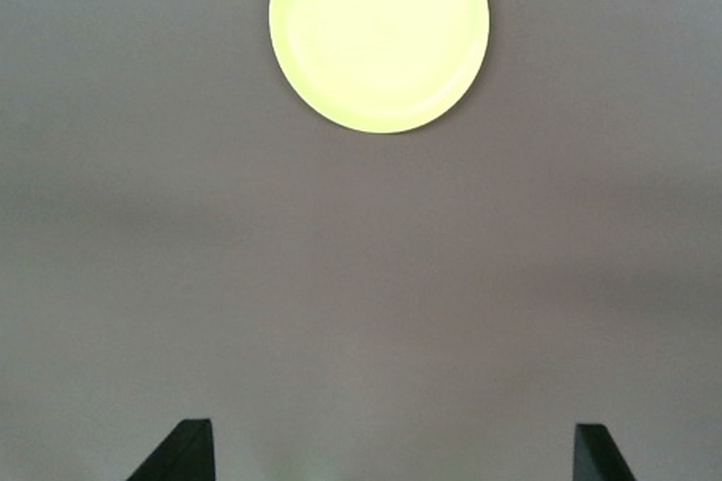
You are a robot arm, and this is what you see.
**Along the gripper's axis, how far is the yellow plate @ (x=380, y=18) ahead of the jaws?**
About 38.5 cm.

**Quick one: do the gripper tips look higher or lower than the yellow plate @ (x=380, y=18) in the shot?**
Lower.

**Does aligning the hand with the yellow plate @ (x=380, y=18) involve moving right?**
no

